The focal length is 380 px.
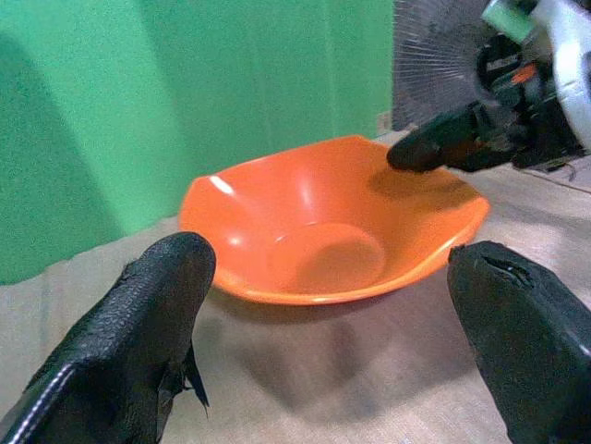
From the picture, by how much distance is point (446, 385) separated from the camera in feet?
0.63

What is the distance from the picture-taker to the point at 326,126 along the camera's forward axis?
41.1cm

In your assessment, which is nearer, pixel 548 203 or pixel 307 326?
pixel 307 326

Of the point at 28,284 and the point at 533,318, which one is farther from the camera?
the point at 28,284

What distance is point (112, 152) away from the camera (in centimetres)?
31.1

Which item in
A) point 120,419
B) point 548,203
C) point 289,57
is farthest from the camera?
point 289,57

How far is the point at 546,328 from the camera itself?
0.07 metres

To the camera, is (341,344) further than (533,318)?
Yes

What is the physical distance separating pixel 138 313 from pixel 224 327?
0.614 ft

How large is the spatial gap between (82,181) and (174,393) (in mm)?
288

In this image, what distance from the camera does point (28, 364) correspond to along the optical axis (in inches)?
9.56

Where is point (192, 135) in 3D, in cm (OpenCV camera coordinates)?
(-9.6, -7.7, 33.9)

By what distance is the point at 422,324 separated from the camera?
0.22m

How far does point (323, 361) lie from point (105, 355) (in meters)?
0.17

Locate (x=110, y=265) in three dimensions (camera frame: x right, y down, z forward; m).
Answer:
(-0.159, 0.038, 0.316)

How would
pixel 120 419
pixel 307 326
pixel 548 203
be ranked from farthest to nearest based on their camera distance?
1. pixel 548 203
2. pixel 307 326
3. pixel 120 419

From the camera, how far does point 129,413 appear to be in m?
0.06

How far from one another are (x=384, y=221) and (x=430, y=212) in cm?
4.3

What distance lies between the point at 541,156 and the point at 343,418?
0.17 m

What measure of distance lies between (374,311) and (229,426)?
4.20 inches

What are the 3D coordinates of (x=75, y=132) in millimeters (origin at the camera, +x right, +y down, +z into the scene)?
(-174, -69, 292)

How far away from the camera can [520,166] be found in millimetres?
215

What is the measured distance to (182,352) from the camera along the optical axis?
8.1 centimetres
